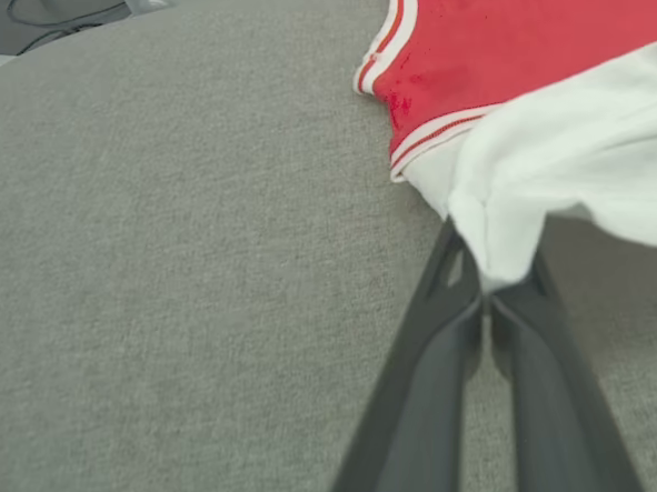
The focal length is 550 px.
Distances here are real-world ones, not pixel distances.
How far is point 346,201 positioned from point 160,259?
71 millimetres

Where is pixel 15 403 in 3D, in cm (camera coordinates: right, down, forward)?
(-9.9, 5.0, 20.7)

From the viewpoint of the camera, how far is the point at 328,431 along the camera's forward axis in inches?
6.55

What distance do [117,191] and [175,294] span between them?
0.066 metres

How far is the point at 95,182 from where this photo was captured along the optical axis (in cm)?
25.9

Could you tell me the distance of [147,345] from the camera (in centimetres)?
20.2

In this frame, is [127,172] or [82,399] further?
[127,172]

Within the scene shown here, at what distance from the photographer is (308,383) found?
176 millimetres

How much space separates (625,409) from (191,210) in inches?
6.76

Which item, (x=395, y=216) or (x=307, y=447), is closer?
(x=307, y=447)

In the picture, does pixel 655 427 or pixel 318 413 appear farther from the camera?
pixel 318 413

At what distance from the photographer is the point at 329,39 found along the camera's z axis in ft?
0.901

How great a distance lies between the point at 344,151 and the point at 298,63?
7.1 cm

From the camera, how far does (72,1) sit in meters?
1.199

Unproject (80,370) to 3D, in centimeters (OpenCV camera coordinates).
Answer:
(-7.9, 4.0, 20.6)

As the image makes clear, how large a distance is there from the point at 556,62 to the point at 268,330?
0.146 metres

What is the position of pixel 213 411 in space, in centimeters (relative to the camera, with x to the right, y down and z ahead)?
(-3.3, 4.9, 18.2)

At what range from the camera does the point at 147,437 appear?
18.5 cm

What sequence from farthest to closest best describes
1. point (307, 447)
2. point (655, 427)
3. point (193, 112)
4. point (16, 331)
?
point (193, 112) → point (16, 331) → point (307, 447) → point (655, 427)

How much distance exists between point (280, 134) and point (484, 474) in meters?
0.157

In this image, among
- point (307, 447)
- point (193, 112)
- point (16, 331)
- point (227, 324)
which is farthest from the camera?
point (193, 112)

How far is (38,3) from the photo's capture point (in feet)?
4.030

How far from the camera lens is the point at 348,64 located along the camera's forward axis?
10.11 inches
